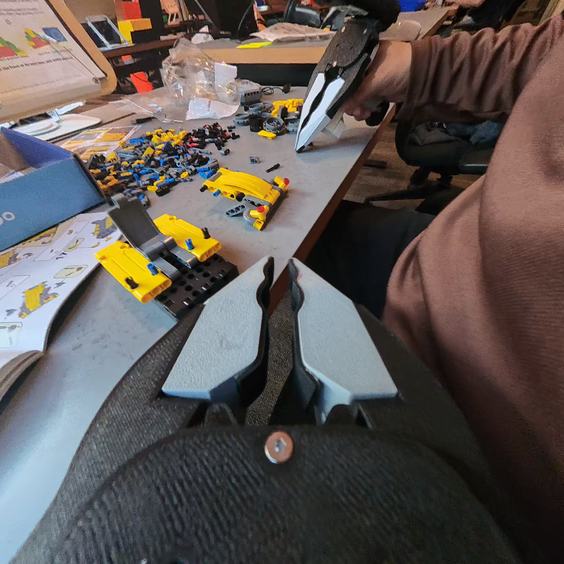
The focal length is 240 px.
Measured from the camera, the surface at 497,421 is 12.3 cm away.
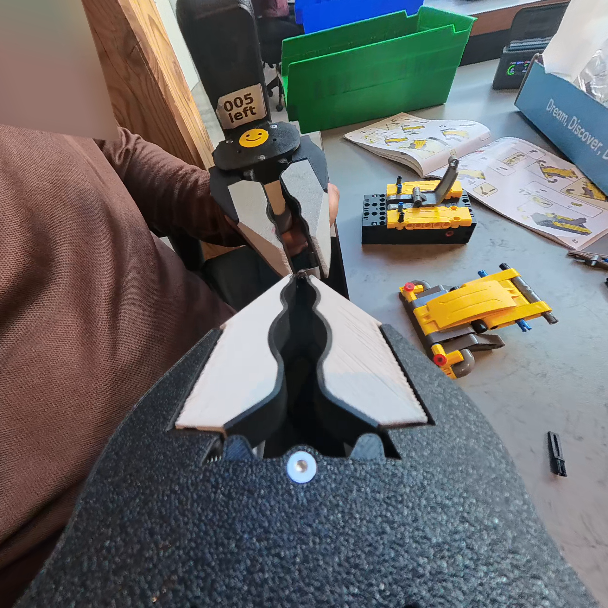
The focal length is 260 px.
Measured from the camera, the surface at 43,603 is 3.9 cm away.
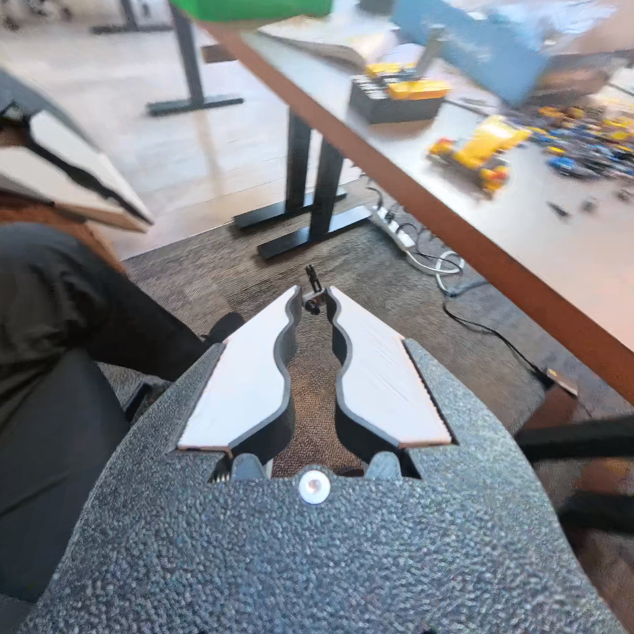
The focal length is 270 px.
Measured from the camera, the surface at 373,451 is 6.8 cm away.
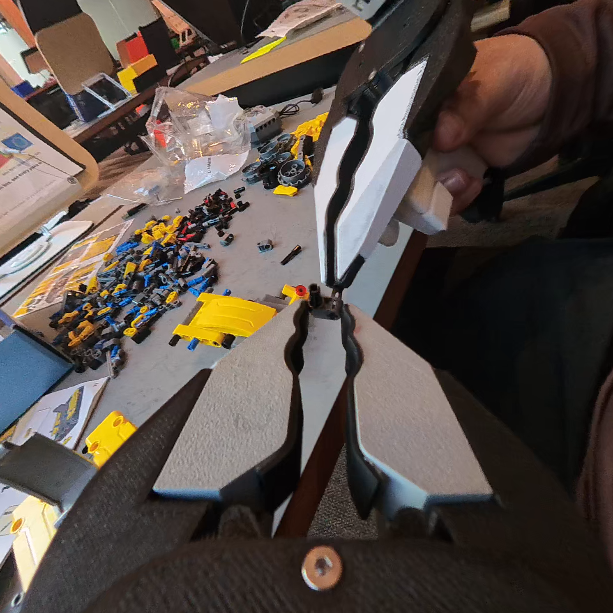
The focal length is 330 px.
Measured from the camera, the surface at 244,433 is 7.4 cm away.
